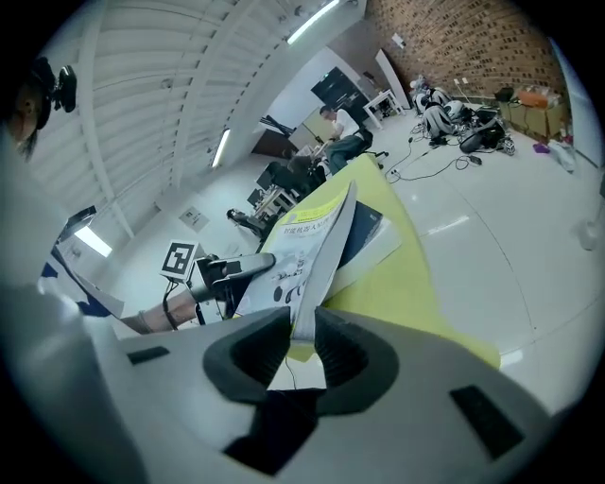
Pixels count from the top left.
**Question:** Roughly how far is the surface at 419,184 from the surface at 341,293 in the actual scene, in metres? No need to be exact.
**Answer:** 1.64 m

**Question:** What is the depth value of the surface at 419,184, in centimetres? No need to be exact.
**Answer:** 118 cm

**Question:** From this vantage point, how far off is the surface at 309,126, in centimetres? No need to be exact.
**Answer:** 482 cm

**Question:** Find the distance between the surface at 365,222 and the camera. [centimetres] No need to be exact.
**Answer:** 19 cm

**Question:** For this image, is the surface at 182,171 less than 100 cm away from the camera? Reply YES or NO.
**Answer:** NO

